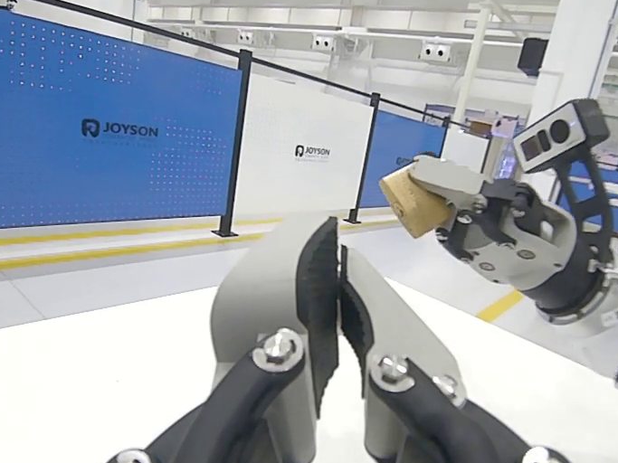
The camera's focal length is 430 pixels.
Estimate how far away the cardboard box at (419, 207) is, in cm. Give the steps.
True size ≈ 4.7 cm
Edges: (393, 173), (436, 229)
Apparent size = √((436 − 393)² + (229 − 173)²) = 71 px
Distance = focal length × true size ÷ apparent size = 430 × 4.7 ÷ 71 = 28.5 cm
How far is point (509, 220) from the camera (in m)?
0.277
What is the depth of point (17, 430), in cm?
34.4
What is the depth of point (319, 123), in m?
3.291
